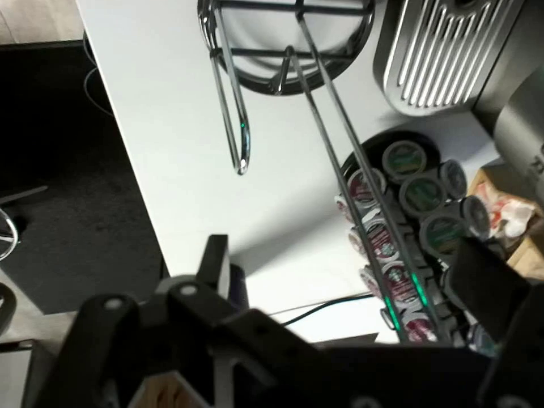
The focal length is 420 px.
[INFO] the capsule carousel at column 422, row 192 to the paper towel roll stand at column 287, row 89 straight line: 8 in
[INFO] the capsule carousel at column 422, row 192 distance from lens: 19 in
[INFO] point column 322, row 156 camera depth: 22 in
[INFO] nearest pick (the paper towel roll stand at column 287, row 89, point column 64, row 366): Point column 64, row 366
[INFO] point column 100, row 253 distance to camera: 79 in
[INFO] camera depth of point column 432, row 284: 17 in
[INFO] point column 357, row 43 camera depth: 17 in
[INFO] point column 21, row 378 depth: 101 in
